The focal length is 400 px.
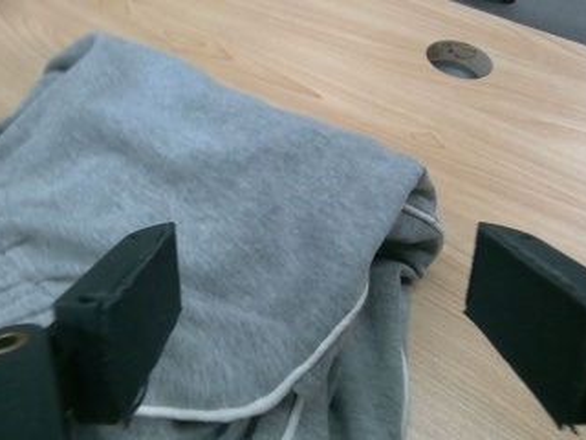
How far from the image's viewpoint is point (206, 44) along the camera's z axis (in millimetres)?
287

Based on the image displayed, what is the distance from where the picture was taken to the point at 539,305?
0.238ft

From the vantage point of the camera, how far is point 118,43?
20.6 cm

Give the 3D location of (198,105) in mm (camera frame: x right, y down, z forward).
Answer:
(-41, -50, 174)

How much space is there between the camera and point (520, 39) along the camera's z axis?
0.320 metres

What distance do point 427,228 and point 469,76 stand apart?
185mm

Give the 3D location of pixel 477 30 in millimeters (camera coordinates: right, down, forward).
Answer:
(150, -155, 324)

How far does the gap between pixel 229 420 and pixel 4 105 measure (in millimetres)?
245

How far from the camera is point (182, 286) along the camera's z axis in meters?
0.118

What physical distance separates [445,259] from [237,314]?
0.125 meters

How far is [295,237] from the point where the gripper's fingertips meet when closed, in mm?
12

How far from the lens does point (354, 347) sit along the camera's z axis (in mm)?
153

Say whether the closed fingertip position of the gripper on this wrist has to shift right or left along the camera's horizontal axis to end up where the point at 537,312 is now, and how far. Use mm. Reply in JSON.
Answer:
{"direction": "right", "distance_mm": 37}

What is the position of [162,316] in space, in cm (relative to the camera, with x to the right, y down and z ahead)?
(-2.6, 1.9, 8.0)

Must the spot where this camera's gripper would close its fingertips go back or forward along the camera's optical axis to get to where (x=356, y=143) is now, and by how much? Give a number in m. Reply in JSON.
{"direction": "forward", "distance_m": 0.035}

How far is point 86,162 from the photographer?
16.9cm

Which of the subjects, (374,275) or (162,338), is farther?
(374,275)

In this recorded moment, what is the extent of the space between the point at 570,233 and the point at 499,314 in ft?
0.535

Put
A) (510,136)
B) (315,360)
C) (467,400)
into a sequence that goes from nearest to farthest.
(315,360) < (467,400) < (510,136)

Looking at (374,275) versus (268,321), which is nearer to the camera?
(268,321)

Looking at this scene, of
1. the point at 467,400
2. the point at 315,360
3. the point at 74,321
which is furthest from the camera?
the point at 467,400

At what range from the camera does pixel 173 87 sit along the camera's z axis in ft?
0.616

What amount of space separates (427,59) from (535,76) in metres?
0.078

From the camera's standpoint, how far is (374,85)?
10.71 inches

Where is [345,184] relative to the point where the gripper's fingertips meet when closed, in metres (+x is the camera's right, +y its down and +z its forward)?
(0.009, -0.018, 0.015)

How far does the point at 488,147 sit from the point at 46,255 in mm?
237

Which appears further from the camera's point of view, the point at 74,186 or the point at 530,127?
the point at 530,127
